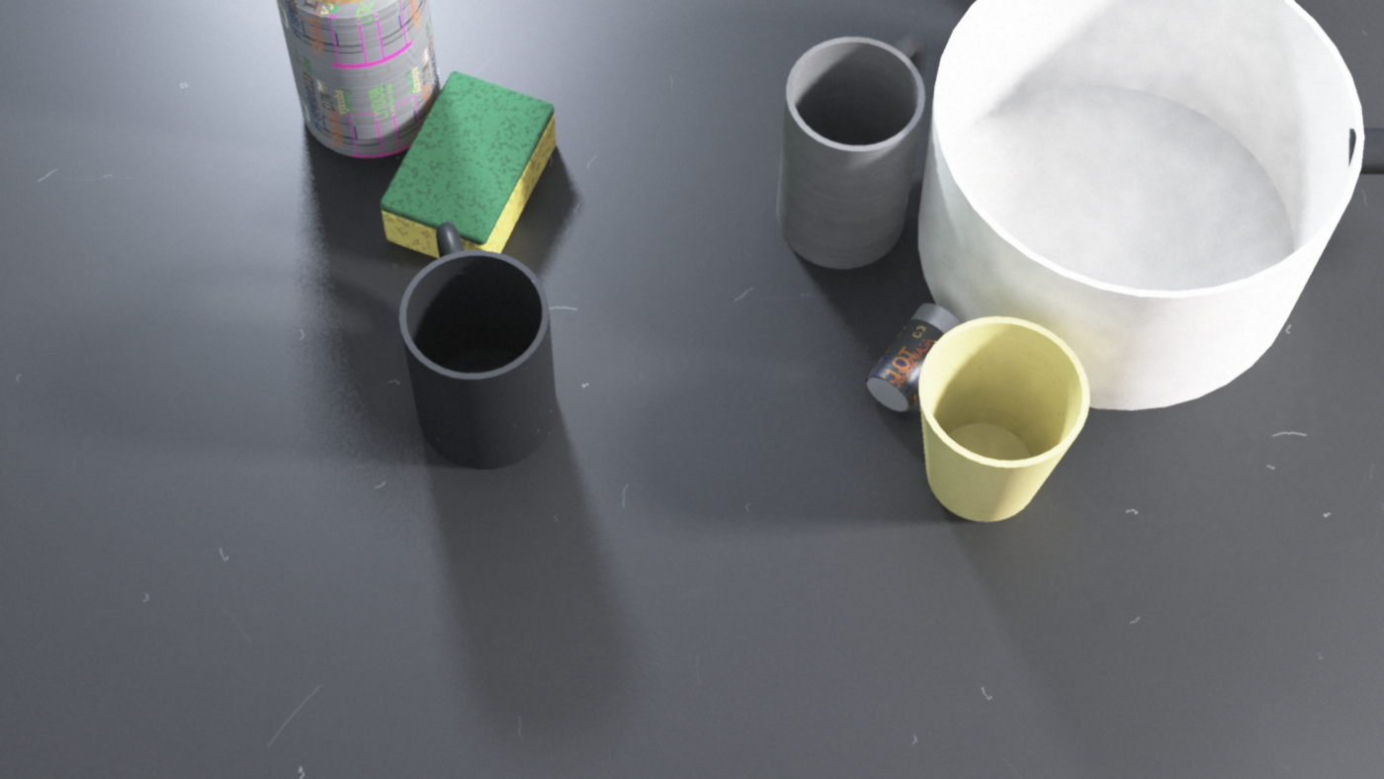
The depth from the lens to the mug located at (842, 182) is 1141 mm.
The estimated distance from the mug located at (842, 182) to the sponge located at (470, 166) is 191 mm.
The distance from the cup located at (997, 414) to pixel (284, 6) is 394 mm.
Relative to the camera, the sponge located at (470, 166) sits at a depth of 1195 mm.
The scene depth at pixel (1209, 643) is 1118 mm.
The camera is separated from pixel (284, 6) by 1142 mm.
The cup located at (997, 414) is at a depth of 1158 mm.
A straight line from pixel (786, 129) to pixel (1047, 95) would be 183 mm long.
